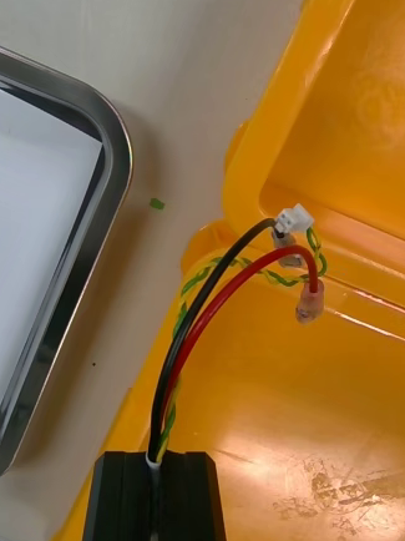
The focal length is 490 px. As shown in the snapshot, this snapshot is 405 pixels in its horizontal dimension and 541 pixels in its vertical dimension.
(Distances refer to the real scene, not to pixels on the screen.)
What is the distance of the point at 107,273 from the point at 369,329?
0.519 feet

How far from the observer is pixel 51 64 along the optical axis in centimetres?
23.8

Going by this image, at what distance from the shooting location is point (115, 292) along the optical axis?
0.948 ft

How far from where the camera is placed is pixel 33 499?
1.140ft

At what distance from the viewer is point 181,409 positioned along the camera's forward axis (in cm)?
32.1

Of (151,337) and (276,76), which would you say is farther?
(151,337)

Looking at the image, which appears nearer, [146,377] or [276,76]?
[276,76]

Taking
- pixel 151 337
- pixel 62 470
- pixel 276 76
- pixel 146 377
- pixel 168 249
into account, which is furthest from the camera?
pixel 62 470

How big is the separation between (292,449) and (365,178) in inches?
7.10

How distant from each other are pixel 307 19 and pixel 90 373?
0.762ft

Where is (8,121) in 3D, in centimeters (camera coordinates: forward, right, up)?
(24.3, -10.1, 7.8)

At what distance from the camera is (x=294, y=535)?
0.36 metres

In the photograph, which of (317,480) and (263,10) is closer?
(263,10)

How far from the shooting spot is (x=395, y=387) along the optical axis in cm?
32.1

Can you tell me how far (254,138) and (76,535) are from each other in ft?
0.74

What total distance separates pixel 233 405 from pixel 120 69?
8.37 inches

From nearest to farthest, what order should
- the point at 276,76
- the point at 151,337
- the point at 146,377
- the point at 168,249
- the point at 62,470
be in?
1. the point at 276,76
2. the point at 146,377
3. the point at 168,249
4. the point at 151,337
5. the point at 62,470

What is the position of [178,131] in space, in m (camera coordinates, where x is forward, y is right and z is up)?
(0.255, -0.013, 0.074)

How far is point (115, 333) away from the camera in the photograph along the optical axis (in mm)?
299

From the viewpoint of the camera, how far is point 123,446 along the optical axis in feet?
0.81

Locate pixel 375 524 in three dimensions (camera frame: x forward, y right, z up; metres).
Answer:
(0.363, 0.118, -0.173)

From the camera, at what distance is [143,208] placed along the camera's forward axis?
0.27 meters

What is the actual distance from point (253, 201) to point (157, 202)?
8.1 cm
